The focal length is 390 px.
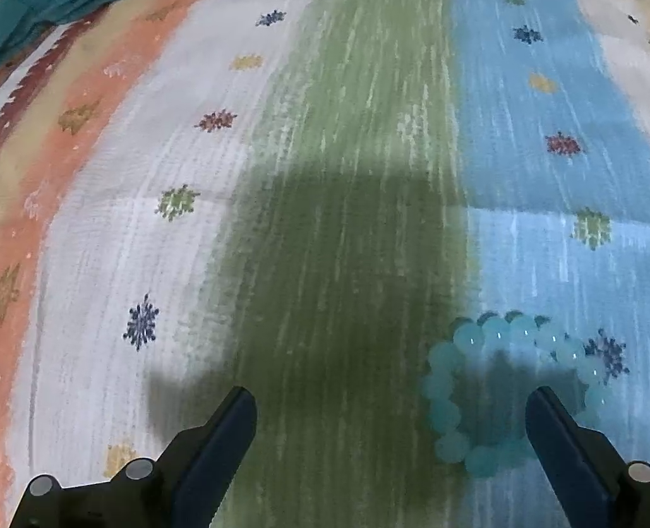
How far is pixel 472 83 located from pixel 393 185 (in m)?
0.091

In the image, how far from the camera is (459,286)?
14.1 centimetres

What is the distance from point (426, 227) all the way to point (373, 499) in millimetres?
106

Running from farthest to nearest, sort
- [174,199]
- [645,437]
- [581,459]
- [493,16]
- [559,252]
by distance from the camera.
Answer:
[493,16]
[174,199]
[559,252]
[645,437]
[581,459]

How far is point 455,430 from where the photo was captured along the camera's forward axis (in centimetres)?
11.7

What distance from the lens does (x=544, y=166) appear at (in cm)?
16.1

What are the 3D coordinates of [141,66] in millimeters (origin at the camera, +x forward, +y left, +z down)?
(251, 148, -153)

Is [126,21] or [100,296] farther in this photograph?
[126,21]

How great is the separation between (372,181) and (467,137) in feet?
0.181

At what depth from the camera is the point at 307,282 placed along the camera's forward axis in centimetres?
14.9

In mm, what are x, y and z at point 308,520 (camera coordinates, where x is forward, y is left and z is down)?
(108, 9, 84)

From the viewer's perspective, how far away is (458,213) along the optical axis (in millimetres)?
155

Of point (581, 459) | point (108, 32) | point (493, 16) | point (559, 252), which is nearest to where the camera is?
point (581, 459)

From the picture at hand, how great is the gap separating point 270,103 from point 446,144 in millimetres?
99

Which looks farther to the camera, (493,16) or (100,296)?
(493,16)

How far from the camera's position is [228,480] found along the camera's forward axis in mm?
90

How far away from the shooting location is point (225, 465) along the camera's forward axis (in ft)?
0.293

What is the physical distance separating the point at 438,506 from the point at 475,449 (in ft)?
0.078

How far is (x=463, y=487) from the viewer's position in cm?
10.7

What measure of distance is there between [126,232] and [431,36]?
21.6cm

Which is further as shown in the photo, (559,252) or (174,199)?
(174,199)

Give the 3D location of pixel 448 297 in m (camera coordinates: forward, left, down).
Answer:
(0.139, -0.046, 0.012)

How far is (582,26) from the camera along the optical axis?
221 mm
